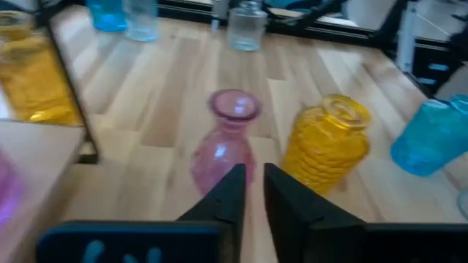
<question>After rotating this photo by 180 degrees, is the yellow vase at (329, 142) to the left or right of the ribbed pink vase at (223, 150)?
(1) left
(2) right</question>
<answer>1</answer>
<question>To close the gap between the yellow vase at (329, 142) and the ribbed pink vase at (223, 150) by moving only the ribbed pink vase at (223, 150), which way should the arm slide it in the image, right or left?
(1) right
(2) left</question>
<answer>1</answer>
